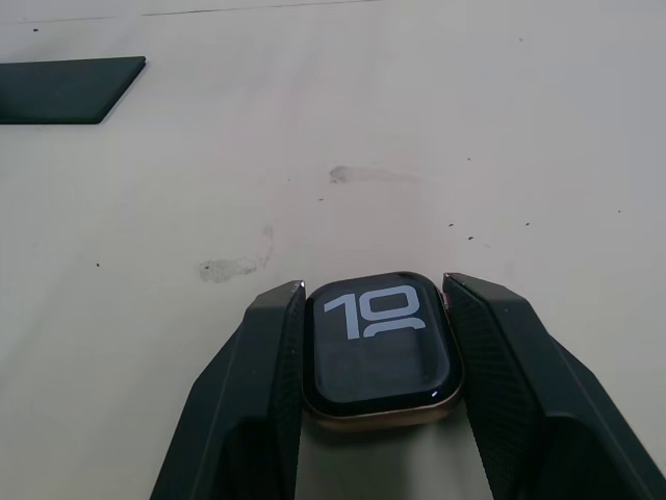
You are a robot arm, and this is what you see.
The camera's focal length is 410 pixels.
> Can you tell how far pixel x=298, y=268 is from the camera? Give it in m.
0.120 meters
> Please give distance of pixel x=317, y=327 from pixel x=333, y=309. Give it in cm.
0.6 centimeters
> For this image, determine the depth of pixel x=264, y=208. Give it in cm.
13.6 centimeters
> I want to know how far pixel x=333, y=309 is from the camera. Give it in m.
0.097 meters
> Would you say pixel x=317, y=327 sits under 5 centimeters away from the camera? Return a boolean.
False
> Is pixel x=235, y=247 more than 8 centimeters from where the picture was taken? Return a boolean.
True
